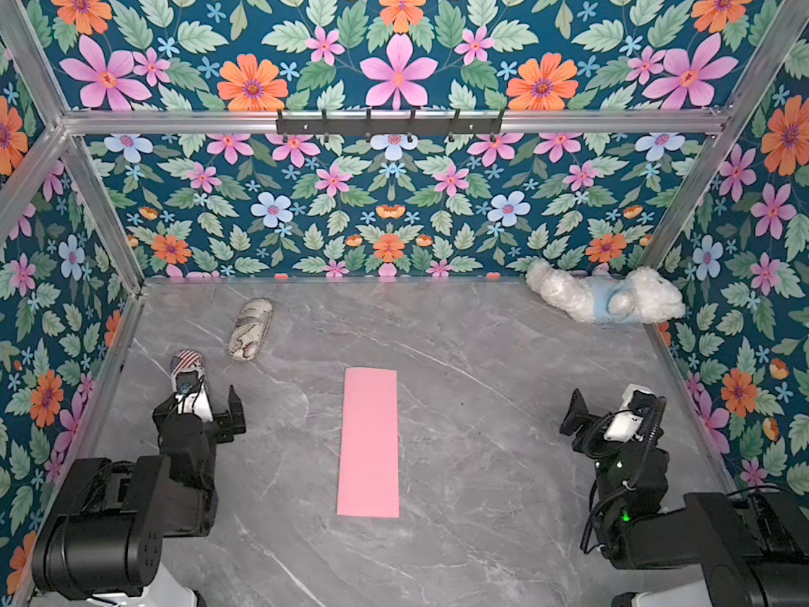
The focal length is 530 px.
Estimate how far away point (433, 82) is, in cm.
89.7
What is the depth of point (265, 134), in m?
0.989
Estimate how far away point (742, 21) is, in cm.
83.7
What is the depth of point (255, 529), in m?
0.878
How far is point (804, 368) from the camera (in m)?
0.821
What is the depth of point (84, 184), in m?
1.035
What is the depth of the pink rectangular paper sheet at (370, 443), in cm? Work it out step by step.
Actual span: about 10.8 cm
Endpoints: (340, 443), (399, 443)
Span in the image = 399 - 340 = 59 px
Distance = focal length * actual span / span in the image = 530 * 10.8 / 59 = 97.0 cm
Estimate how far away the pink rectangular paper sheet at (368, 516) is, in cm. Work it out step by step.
Actual span: about 10.8 cm
Endpoints: (336, 514), (399, 518)
Span in the image = sqrt((399 - 336)^2 + (518 - 514)^2) = 63 px
Distance = focal length * actual span / span in the image = 530 * 10.8 / 63 = 90.9 cm
